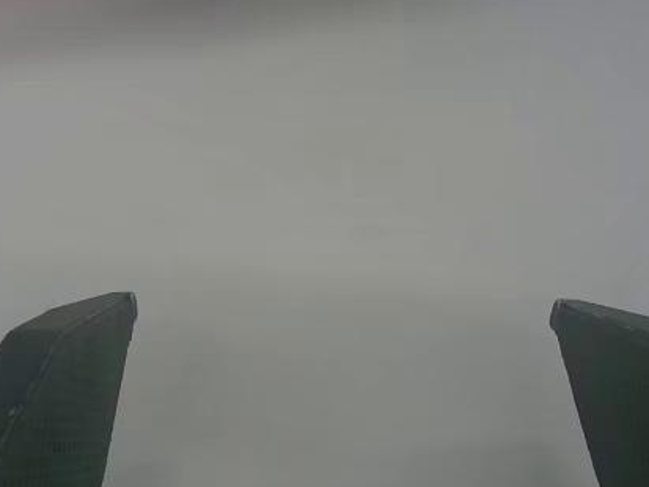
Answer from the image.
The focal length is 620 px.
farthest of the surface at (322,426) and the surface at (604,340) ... the surface at (322,426)
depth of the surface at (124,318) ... 93 mm
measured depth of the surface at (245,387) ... 113 mm
